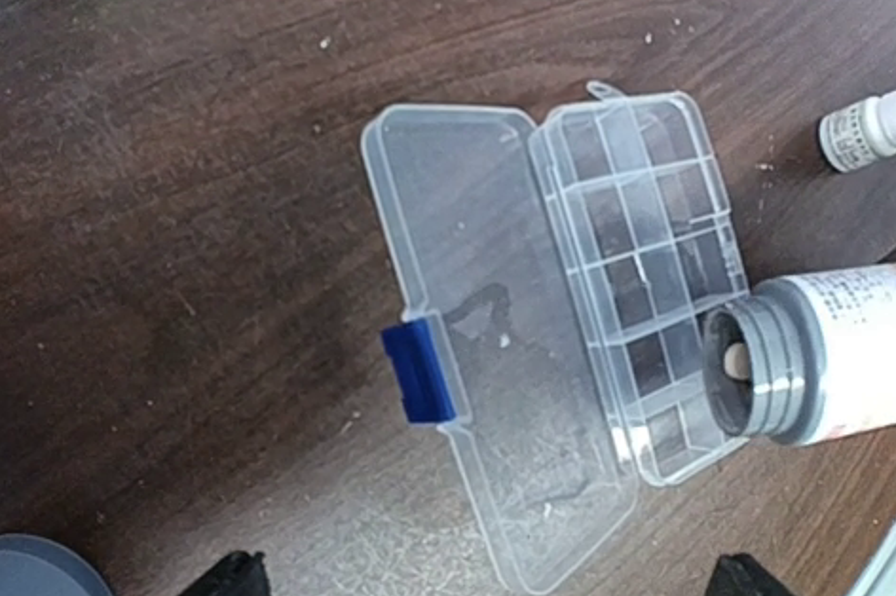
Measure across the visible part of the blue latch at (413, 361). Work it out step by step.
Real span ≈ 2.4 cm
Opposite edges: (403, 325), (432, 422)
Span in the image = √((432 − 403)² + (422 − 325)²) = 101 px
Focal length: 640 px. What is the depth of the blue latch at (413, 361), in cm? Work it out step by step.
Depth = focal length × real span / span in the image = 640 × 2.4 / 101 = 15.2 cm
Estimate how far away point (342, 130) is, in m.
0.184
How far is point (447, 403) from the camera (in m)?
0.144
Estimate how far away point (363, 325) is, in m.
0.178
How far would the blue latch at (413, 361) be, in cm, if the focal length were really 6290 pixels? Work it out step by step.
Depth = focal length × real span / span in the image = 6290 × 2.4 / 101 = 149.5 cm
